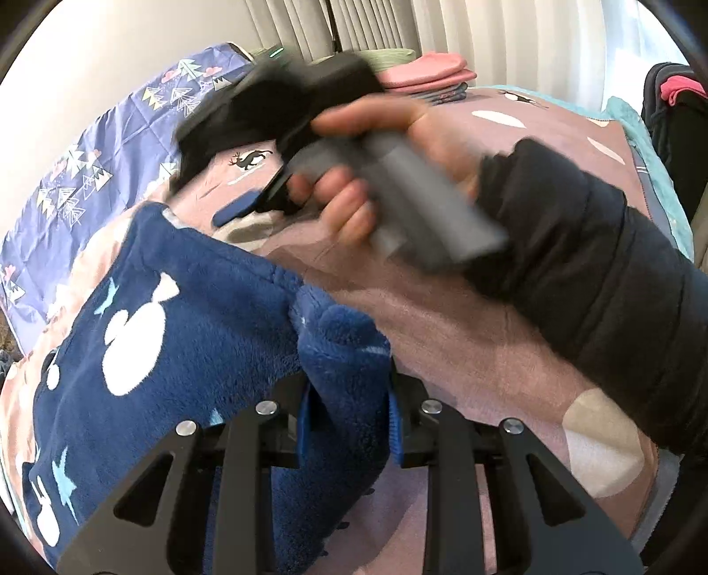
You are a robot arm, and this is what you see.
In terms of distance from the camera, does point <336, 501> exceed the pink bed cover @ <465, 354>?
No
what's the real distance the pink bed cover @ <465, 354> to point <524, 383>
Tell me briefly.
About 38mm.
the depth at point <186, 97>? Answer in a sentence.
That's 734mm.
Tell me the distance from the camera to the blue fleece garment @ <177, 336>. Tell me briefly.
Approximately 128mm.
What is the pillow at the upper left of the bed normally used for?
It is used to rest the head on while lying down.
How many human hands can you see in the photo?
One hand
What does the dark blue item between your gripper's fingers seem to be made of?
It seems to be made of soft, fuzzy fleece fabric.
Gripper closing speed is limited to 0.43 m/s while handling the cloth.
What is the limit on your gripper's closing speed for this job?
0.43 m/s
